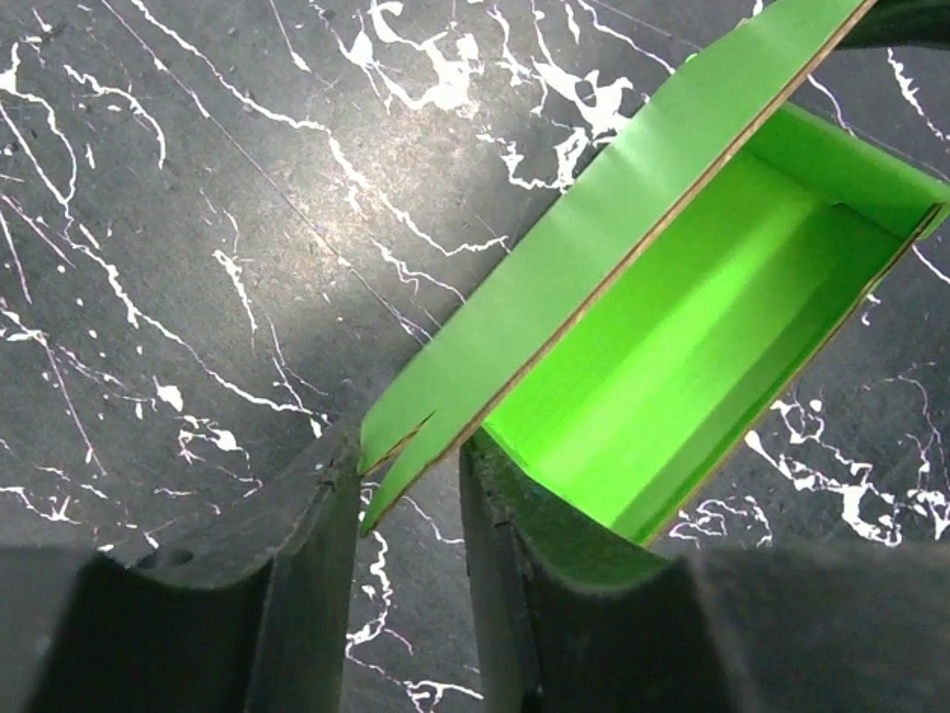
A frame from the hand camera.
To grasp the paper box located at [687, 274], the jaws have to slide right.
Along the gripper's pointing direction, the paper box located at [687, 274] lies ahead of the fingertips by 7.5 cm.
